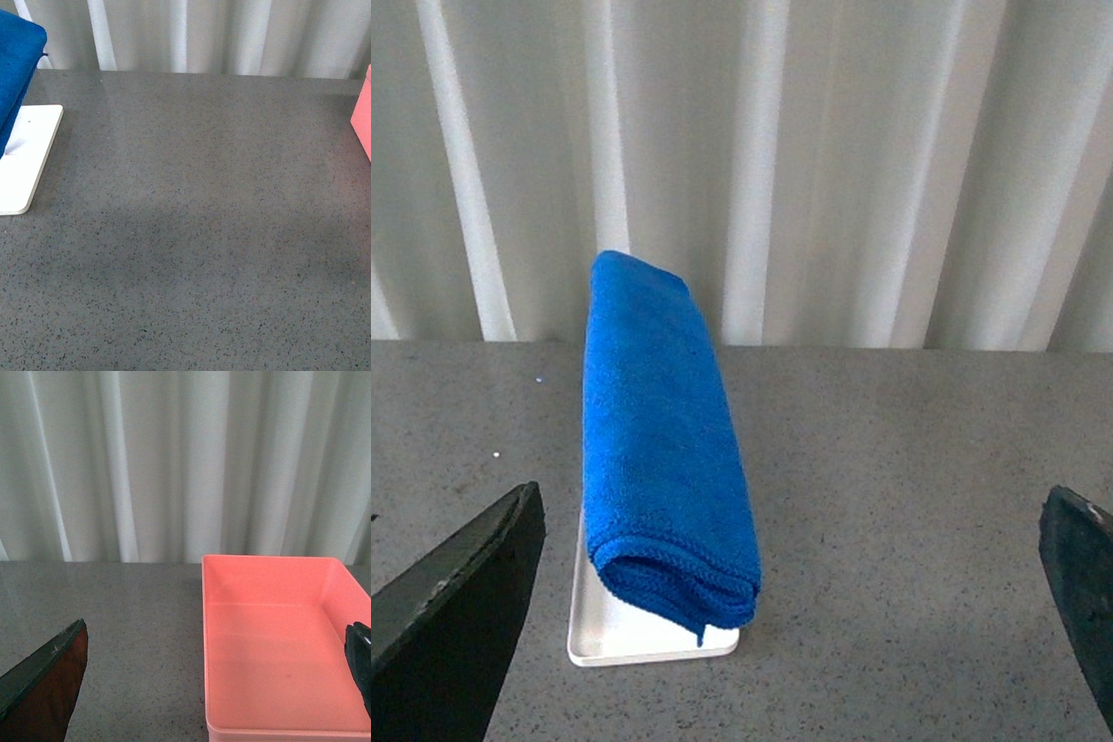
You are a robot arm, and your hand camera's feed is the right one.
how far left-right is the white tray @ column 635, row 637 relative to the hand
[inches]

Probably 2.6 in left.

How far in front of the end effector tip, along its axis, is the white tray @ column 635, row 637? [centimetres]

That'd be 17.5 cm.

